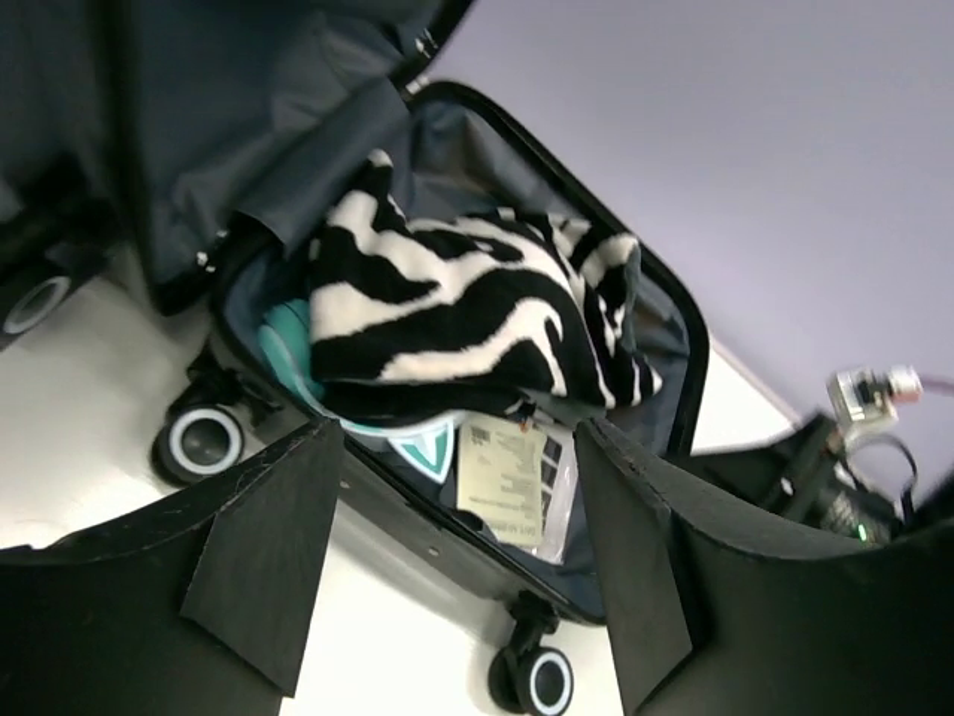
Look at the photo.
[request] Along the image's horizontal, which way should someone push the wheel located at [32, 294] to move it toward the luggage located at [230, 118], right or left?
[reply] Right.
[request] Looking at a see-through print of this image from the printed side, is the luggage to the left or right of the wheel?
[reply] Right.
